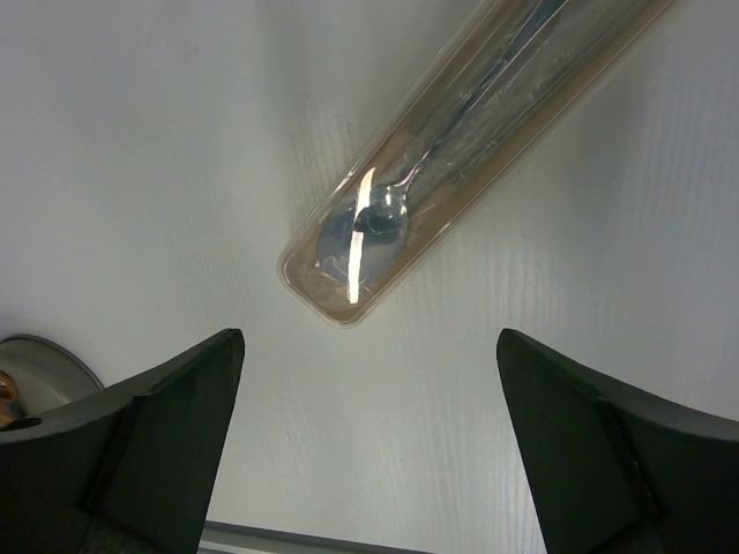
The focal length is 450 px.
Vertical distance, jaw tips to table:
8.3 cm
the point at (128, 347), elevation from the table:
0.0 cm
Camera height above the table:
20.6 cm
